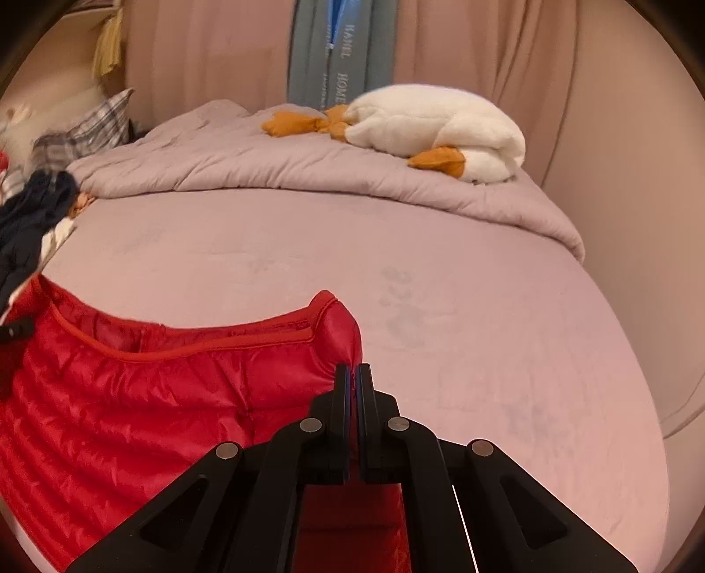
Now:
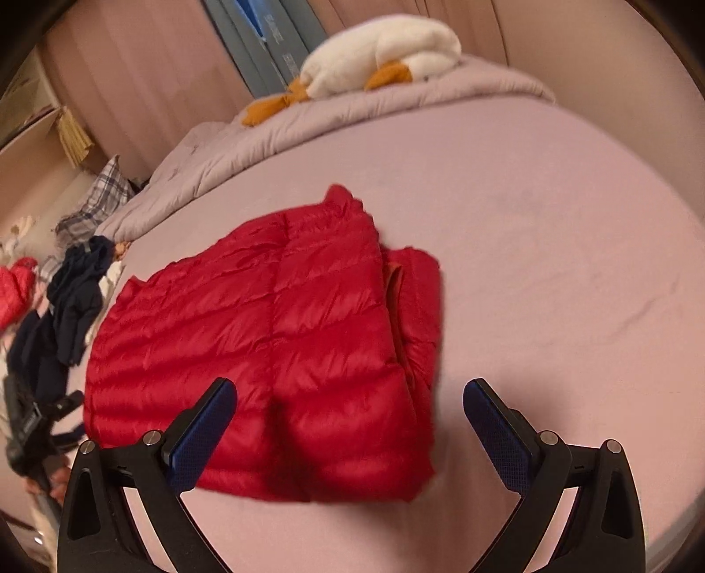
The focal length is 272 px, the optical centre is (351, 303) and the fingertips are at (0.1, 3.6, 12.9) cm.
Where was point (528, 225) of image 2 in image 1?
[526, 454]
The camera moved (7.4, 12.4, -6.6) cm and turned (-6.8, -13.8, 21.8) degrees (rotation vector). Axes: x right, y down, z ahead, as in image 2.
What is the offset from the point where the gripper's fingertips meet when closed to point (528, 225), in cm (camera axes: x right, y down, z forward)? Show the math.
In image 1: (526, 454)
Lens distortion: too large to triangulate
Depth by eye ~ 21.9 cm
Right of the camera ~ 17.4 cm
Down from the camera ~ -7.7 cm
Offset = (right, down, depth) - fingertips = (17.4, -7.7, 21.9) - (0.1, 3.6, 12.9) = (17.3, -11.3, 9.0) cm
Between the fingers? no
